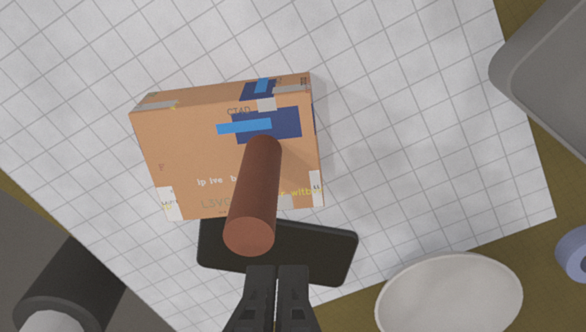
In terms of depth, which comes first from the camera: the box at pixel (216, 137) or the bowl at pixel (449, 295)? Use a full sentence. The box at pixel (216, 137) and the bowl at pixel (449, 295) differ in depth, and the closer of them is the box.
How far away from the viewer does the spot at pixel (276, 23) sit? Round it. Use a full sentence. The spot at pixel (276, 23) lies at roughly 0.27 m from the camera.
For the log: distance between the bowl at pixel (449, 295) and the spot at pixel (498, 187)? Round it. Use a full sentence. The real-world distance between the bowl at pixel (449, 295) and the spot at pixel (498, 187) is approximately 0.13 m.
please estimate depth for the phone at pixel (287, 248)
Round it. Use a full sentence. In this image, the depth of the phone at pixel (287, 248) is roughly 0.36 m.
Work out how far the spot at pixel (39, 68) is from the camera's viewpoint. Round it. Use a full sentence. The camera is separated from the spot at pixel (39, 68) by 0.29 m.
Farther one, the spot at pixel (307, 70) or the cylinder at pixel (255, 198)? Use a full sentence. Between the spot at pixel (307, 70) and the cylinder at pixel (255, 198), the one lying at greater depth is the spot at pixel (307, 70).
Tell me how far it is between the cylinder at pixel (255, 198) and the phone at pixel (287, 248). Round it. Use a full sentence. The segment joining the cylinder at pixel (255, 198) and the phone at pixel (287, 248) has a length of 0.17 m.
